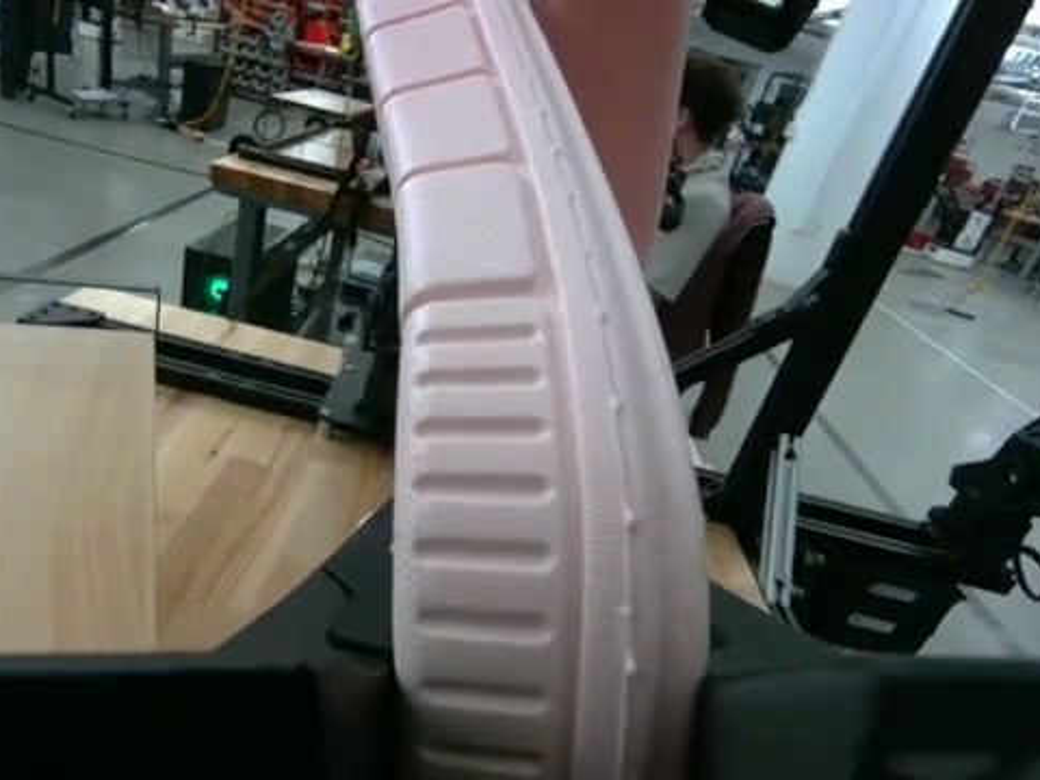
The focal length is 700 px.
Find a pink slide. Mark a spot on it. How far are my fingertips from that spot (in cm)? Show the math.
Where the fingertips would meet: at (498, 518), depth ≈ 11.0 cm
Pink slide: at (551, 583), depth ≈ 6.2 cm
Ahead = object depth - fingertip depth = 6.2 - 11.0 = -4.8 cm
Right of the fingertips ≈ 0.0 cm
Down from the fingertips ≈ -0.2 cm
Straight-line distance = √(ahead² + right² + down²) = √((-4.8)² + 0.0² + (-0.2)²) = 4.8 cm
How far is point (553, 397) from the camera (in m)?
0.07
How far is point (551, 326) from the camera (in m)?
0.07
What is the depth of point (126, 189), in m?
4.16
